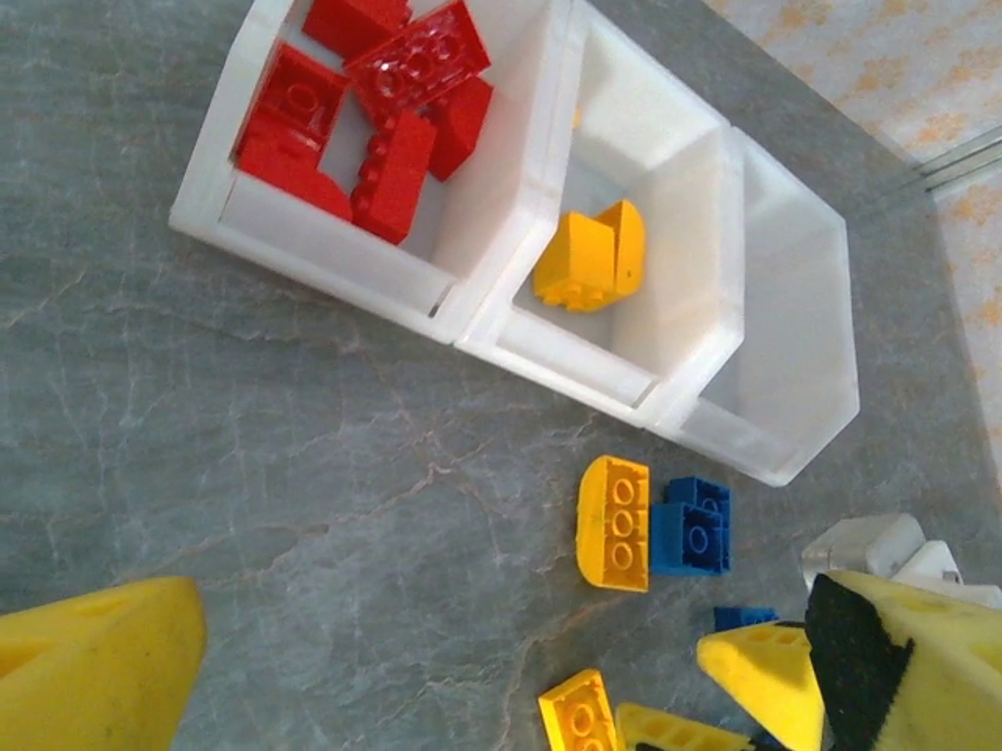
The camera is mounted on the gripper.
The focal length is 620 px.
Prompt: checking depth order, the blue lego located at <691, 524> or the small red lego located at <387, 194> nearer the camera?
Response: The small red lego

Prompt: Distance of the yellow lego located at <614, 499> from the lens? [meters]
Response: Approx. 0.312 meters

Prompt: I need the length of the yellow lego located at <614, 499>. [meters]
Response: Approx. 0.064 meters

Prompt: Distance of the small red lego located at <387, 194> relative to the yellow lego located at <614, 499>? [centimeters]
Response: Approx. 18.3 centimeters

